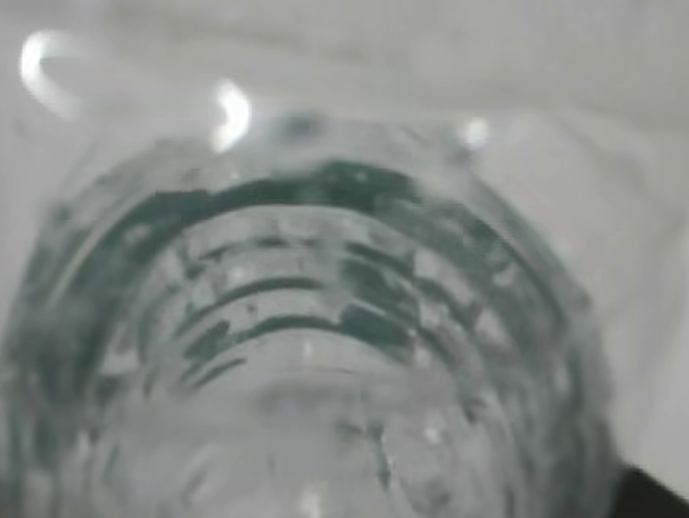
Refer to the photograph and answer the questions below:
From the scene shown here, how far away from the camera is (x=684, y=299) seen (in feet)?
1.092

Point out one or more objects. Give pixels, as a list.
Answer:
- bottle (310,392)

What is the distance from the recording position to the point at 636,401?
11.49 inches

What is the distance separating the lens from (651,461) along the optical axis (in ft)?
0.893

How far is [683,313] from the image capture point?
326mm
